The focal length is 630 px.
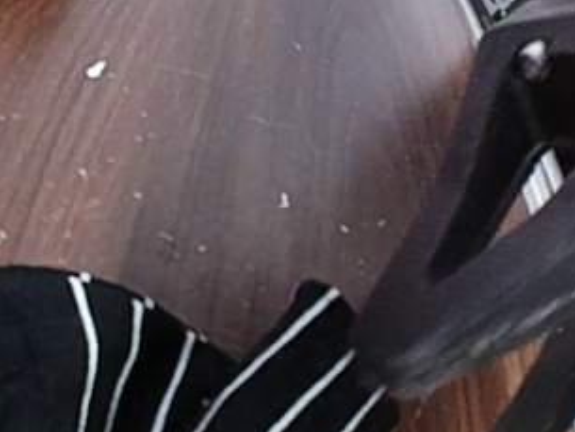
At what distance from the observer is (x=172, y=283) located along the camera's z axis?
13.8 cm

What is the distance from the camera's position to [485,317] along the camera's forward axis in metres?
0.079

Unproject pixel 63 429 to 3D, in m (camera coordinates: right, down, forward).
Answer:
(-0.035, 0.034, 0.092)

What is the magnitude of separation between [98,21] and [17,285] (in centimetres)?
11.1

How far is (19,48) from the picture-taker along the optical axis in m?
0.160

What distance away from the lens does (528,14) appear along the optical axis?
0.383ft

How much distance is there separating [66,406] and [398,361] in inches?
2.10

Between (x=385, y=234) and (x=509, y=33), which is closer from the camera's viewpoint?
(x=509, y=33)

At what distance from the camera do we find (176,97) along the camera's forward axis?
18.0 cm

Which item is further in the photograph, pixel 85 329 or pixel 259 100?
pixel 259 100

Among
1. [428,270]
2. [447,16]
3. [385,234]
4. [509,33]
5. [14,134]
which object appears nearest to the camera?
[428,270]

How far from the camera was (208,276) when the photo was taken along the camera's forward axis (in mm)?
145

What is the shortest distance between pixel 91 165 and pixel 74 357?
0.060m

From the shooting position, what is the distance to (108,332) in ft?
0.352

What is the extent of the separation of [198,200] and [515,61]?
0.275 ft

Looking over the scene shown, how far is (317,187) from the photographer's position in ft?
0.619

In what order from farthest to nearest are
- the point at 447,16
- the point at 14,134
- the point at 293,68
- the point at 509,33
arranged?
the point at 447,16 → the point at 293,68 → the point at 14,134 → the point at 509,33

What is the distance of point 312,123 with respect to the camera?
0.210m

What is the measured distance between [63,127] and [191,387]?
0.076 m

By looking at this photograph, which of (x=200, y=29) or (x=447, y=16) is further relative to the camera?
(x=447, y=16)

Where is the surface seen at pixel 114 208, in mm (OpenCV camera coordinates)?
(-40, -2, 142)

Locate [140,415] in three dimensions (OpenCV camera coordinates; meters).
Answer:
(-0.025, 0.034, 0.103)

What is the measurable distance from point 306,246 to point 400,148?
0.262ft
